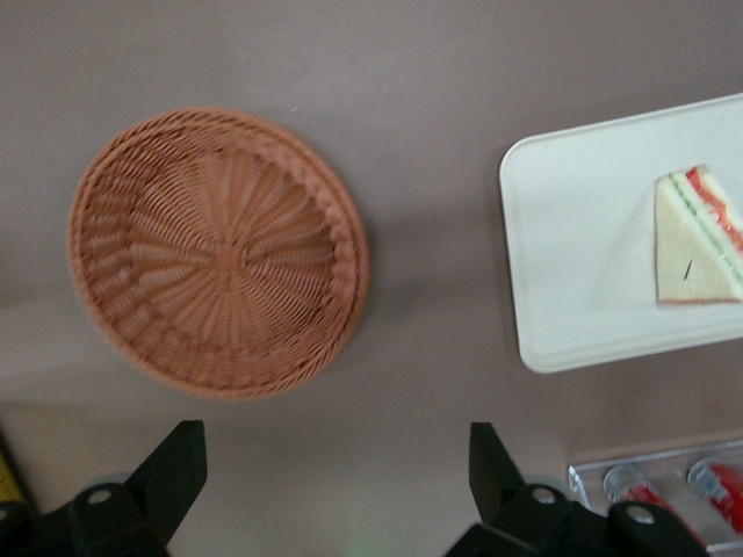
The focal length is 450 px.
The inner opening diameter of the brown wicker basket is 274 millimeters.
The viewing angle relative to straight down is 17 deg.
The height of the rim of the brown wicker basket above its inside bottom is 49 millimeters.
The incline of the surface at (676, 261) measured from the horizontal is 67 deg.
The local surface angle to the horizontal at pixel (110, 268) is 57 deg.
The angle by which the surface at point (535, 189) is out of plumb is 89 deg.
